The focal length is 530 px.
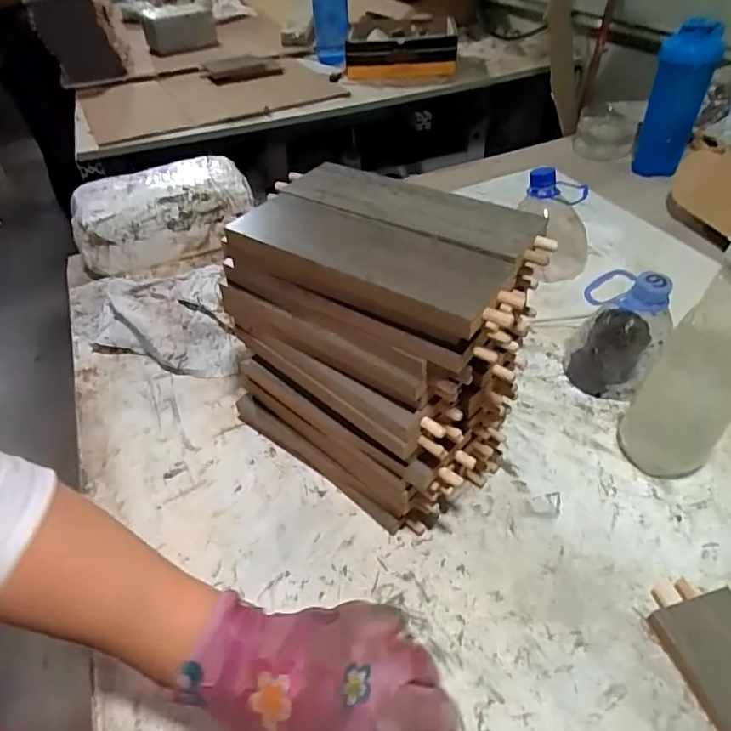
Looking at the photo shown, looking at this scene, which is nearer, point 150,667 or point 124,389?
point 150,667

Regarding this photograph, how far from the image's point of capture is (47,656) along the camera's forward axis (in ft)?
1.405

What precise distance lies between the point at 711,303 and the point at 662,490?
0.602ft

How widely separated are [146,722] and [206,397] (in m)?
0.317

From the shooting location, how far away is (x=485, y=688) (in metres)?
0.369

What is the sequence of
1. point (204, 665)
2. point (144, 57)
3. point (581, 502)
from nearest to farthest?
point (204, 665) → point (581, 502) → point (144, 57)

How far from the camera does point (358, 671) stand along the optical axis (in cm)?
28.1

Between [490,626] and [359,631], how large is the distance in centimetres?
14.9

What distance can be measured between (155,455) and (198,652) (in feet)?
0.960

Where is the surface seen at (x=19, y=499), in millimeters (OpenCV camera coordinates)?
(-202, 78, 308)

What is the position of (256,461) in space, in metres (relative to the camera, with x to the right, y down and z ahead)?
(-0.108, 0.096, 0.523)

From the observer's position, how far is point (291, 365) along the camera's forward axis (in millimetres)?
446

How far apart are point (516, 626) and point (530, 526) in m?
0.087

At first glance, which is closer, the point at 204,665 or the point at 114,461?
the point at 204,665

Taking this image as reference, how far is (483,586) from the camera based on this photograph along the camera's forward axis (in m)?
0.420

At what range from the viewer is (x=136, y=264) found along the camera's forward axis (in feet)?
2.612

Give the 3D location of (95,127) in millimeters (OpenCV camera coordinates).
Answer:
(-1014, -896, 1985)

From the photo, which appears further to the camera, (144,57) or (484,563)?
(144,57)

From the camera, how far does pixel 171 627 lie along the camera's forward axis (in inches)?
11.54

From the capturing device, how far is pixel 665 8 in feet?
3.647

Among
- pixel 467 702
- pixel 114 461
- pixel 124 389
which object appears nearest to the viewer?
pixel 467 702

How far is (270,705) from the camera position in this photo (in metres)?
0.278

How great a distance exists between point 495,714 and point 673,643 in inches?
5.30
